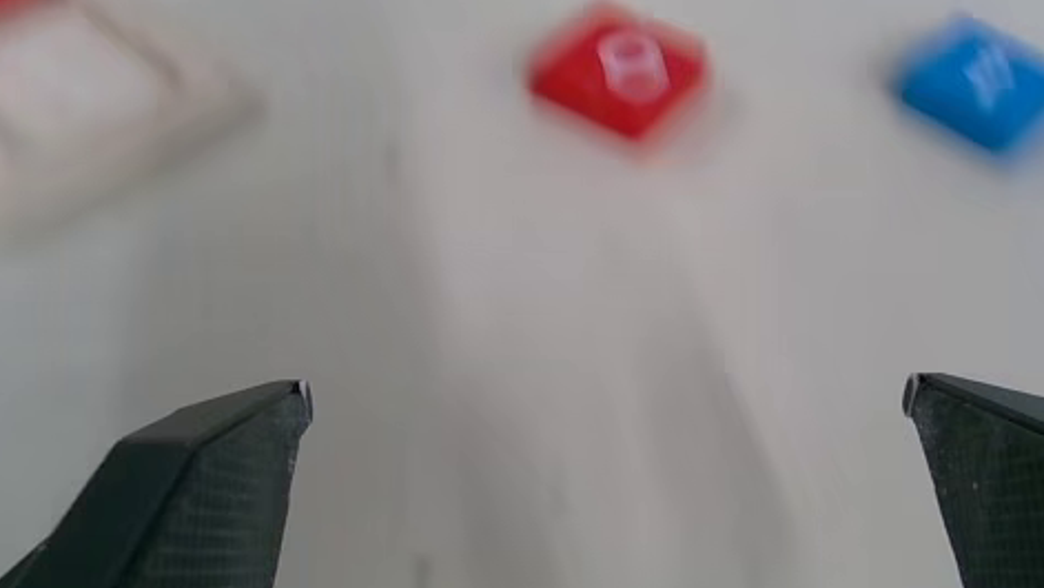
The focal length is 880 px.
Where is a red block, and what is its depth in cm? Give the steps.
Location: (623, 72)
Opposite edges: (551, 39), (688, 100)
Apparent span = sqrt((688 - 551)**2 + (100 - 39)**2) = 150 px
True span ~ 3.7 cm
Depth = focal length * true span / apparent span = 880 * 3.7 / 150 = 21.7 cm
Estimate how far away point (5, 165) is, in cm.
17.8
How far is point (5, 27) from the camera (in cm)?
20.3
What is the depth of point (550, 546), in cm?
14.2
